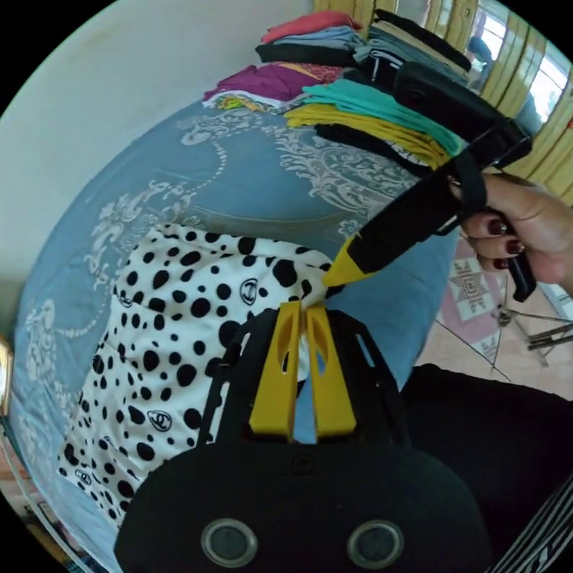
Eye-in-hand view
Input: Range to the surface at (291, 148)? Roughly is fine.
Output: Approx. 44 centimetres.
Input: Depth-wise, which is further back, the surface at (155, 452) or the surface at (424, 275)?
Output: The surface at (424, 275).
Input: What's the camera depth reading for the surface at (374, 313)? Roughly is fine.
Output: Approx. 27 centimetres.
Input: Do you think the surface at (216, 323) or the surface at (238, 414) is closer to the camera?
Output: The surface at (238, 414).
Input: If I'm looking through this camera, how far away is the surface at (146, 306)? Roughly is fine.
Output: Approx. 26 centimetres.
